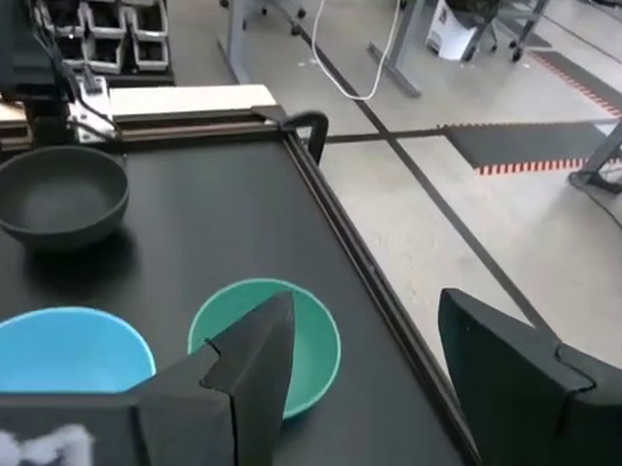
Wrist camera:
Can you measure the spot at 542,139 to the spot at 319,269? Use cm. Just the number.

274.1

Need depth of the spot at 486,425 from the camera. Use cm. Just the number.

8.0

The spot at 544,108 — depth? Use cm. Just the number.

306.9

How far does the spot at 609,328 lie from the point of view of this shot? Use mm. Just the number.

1715

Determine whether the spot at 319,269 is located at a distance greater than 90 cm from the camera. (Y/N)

N

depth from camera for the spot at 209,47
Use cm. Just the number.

262.9

